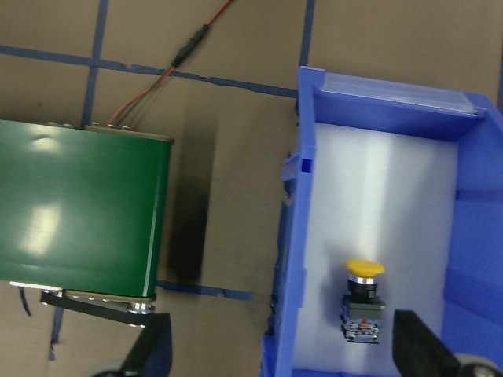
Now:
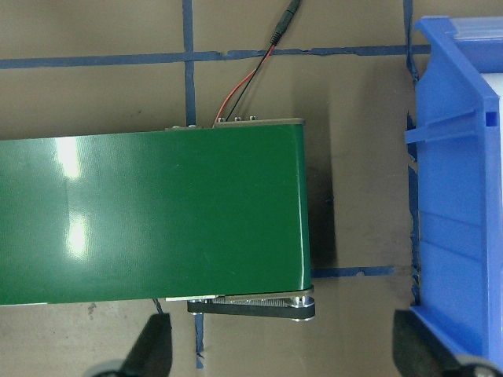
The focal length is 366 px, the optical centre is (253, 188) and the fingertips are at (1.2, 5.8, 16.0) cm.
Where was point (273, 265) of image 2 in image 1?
[119, 268]
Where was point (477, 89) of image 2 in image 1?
[302, 136]
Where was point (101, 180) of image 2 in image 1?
out of view
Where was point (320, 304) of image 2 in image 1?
[177, 317]
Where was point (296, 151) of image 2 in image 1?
[160, 165]
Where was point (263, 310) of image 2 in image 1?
[104, 311]
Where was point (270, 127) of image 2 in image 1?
[138, 139]
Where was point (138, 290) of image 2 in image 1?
out of view
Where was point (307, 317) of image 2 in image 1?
[142, 324]
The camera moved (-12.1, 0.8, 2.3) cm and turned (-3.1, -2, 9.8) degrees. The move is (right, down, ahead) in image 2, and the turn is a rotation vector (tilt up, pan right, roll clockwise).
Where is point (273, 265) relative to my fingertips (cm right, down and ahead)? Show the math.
Match in image 1: (119, 268)
Lens distortion: small
Corrected for the turn = (119, 268) rotated by (3.1, 2, -9.8) degrees = (148, 267)
Disparity in x = 148 - 273 = -125 px
Pixels from centre = 148 - 253 = -105 px
Depth = (focal length * move right - pixels from centre * move ahead) / disparity = (366 * (-12.1) - (-105) * 2.3) / (-125) = (-4428.6 - (-241.5)) / (-125) = -4187.1 / (-125) = 33.5 cm
Right of the camera = (x - centre x) * depth / focal length = (273 - 253) * 33.5 / 366 = 1.8 cm
Down from the camera = (y - centre y) * depth / focal length = (265 - 188) * 33.5 / 366 = 7.0 cm
Offset = (right, down, depth) - fingertips = (1.8, 7.0, 33.5) - (1.2, 5.8, 16.0) = (0.6, 1.2, 17.5) cm
Between the fingers? no
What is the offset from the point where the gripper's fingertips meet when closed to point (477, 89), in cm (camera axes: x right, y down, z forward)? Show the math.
Match in image 1: (302, 136)
Lens distortion: small
Corrected for the turn = (302, 136) rotated by (3.1, 2, -9.8) degrees = (304, 107)
Disparity in x = 304 - 477 = -173 px
Pixels from centre = 304 - 253 = 51 px
Depth = (focal length * move right - pixels from centre * move ahead) / disparity = (366 * (-12.1) - 51 * 2.3) / (-173) = (-4428.6 - 117.3) / (-173) = -4545.9 / (-173) = 26.3 cm
Right of the camera = (x - centre x) * depth / focal length = (477 - 253) * 26.3 / 366 = 16.1 cm
Down from the camera = (y - centre y) * depth / focal length = (89 - 188) * 26.3 / 366 = -7.1 cm
Offset = (right, down, depth) - fingertips = (16.1, -7.1, 26.3) - (1.2, 5.8, 16.0) = (14.9, -12.9, 10.3) cm
Between the fingers? no
